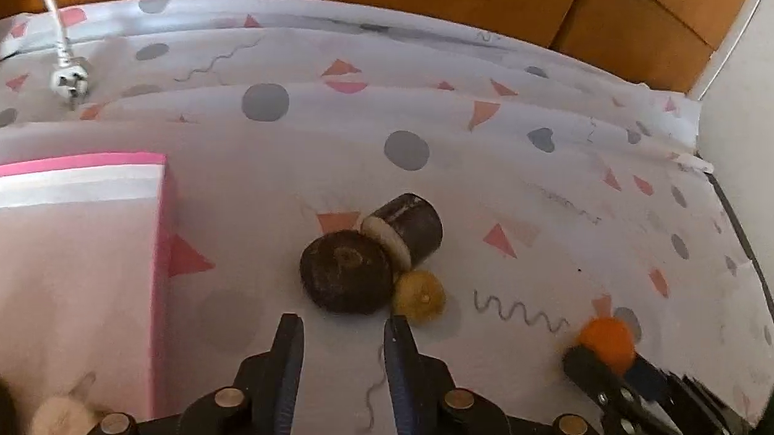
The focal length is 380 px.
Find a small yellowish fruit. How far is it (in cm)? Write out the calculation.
Position in the image: (420, 296)
Edges: (414, 323), (426, 270)
Size in pixels = √((426 - 414)² + (323 - 270)²) = 54 px
True size ≈ 2.5 cm
Depth = focal length × true size / size in pixels = 380 × 2.5 / 54 = 17.6 cm
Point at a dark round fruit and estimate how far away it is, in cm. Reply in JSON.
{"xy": [345, 277], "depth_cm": 16.5}
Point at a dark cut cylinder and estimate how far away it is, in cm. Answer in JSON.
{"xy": [410, 227], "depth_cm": 17.6}
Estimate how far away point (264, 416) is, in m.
0.073
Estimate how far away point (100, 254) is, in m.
0.158
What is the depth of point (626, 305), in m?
0.212
